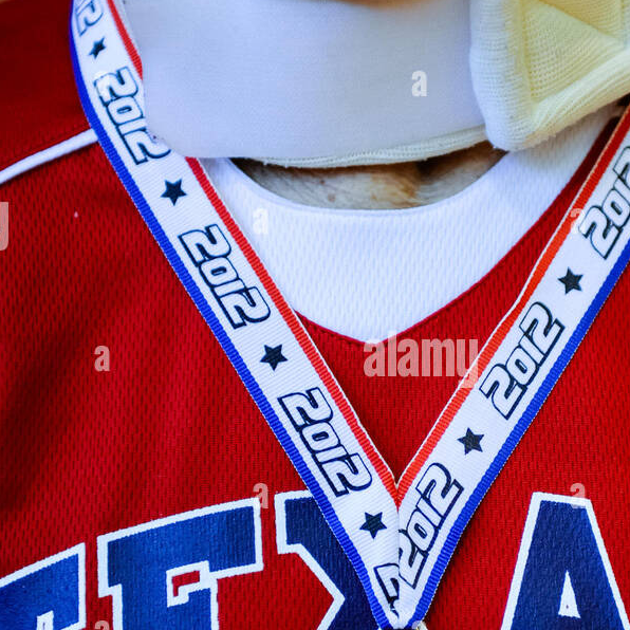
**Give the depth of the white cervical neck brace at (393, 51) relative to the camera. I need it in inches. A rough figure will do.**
30 inches

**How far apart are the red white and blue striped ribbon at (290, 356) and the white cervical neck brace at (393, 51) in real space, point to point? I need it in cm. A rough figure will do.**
9 centimeters

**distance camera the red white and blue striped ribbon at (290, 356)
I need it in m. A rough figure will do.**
0.77 meters

